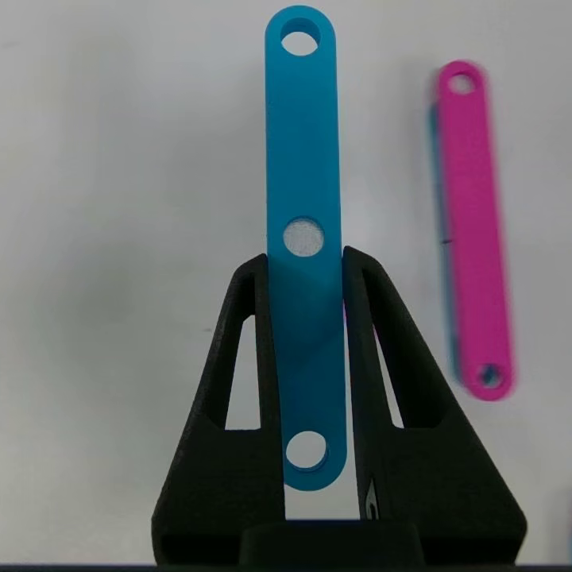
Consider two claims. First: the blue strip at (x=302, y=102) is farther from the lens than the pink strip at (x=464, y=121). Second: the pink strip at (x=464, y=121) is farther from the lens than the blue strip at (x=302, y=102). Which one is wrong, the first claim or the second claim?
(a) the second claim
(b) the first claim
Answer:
b
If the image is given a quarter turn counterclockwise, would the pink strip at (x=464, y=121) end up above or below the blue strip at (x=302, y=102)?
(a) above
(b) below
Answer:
a
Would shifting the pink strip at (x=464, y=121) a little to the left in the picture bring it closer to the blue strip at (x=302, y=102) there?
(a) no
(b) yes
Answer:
b
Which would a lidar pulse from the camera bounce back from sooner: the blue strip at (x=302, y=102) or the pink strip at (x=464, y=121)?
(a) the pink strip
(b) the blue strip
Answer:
b
